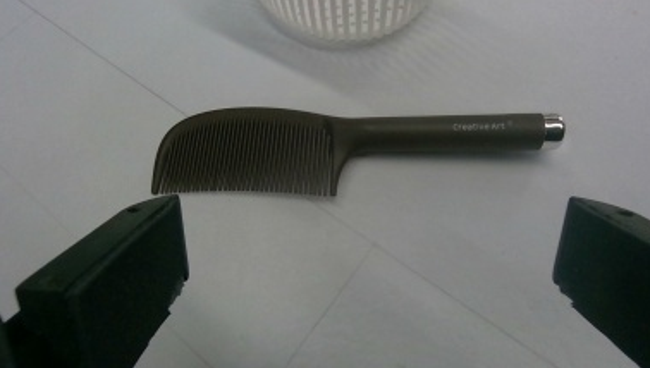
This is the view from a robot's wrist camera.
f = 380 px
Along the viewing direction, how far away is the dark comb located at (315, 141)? 20.4 cm
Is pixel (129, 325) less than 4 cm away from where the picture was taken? no
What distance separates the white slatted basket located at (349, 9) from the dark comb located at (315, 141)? 7.8 cm
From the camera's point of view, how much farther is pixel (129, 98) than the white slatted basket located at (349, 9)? 3.4 cm
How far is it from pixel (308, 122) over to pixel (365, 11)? 7.1 cm
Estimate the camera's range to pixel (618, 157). 19.1 cm
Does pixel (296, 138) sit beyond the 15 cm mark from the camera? yes
